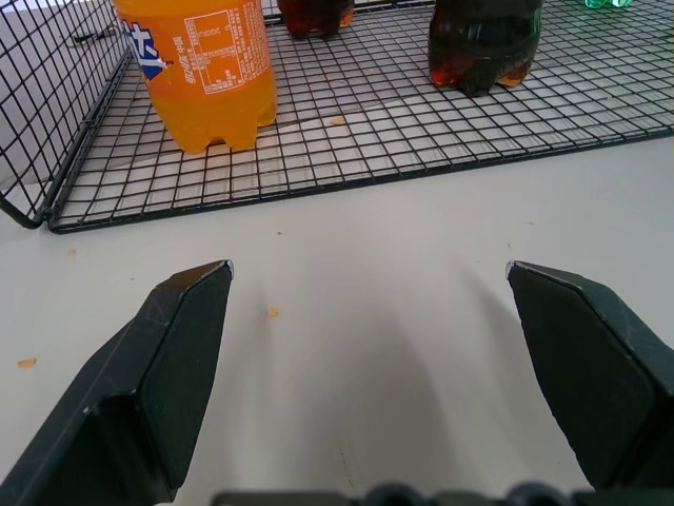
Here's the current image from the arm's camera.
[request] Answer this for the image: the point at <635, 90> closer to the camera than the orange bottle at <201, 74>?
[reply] no
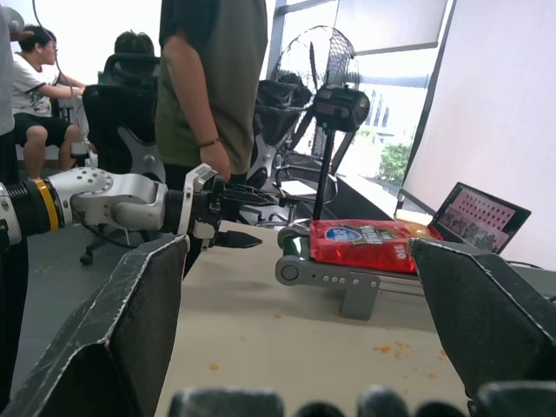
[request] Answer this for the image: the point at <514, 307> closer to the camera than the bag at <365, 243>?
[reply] yes
